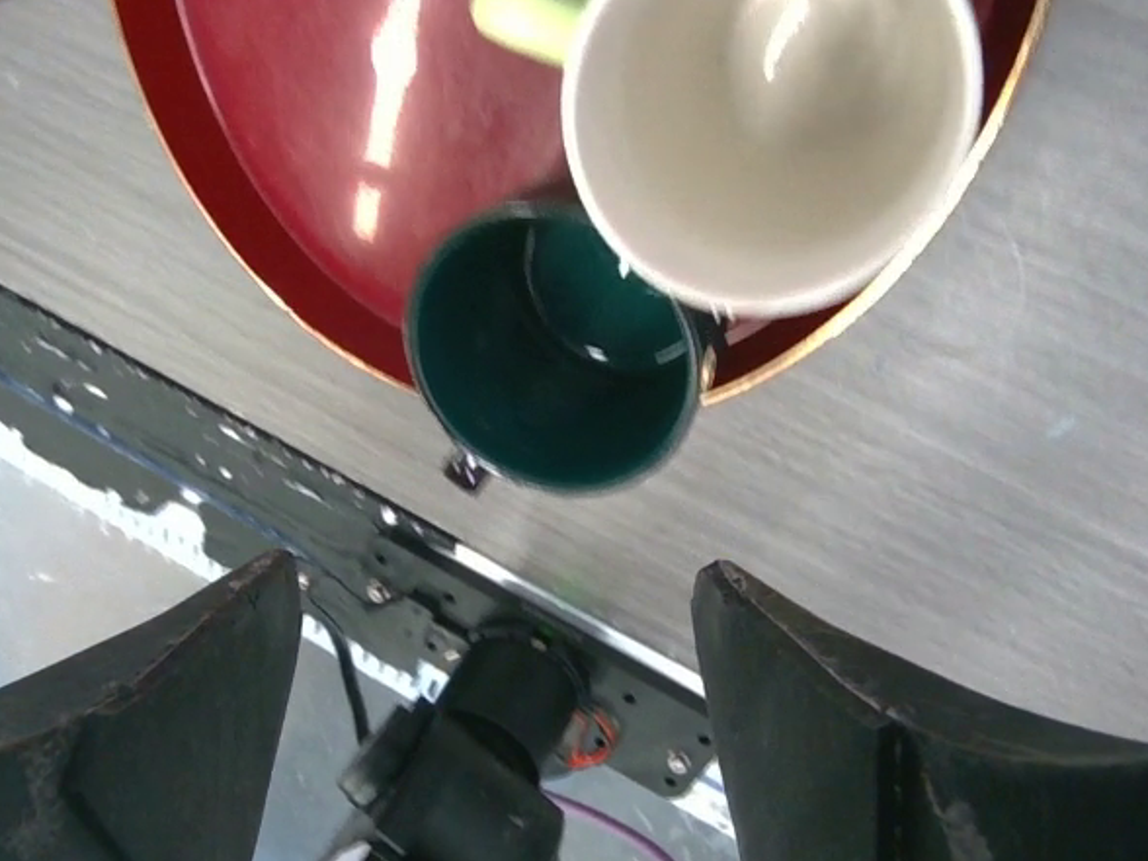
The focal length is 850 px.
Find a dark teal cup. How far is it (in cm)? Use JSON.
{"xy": [565, 360], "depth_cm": 31.4}
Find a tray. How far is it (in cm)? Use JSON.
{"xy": [358, 125], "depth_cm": 31.8}
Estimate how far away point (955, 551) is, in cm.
31.3
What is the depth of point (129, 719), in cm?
8.0
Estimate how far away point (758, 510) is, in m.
0.339
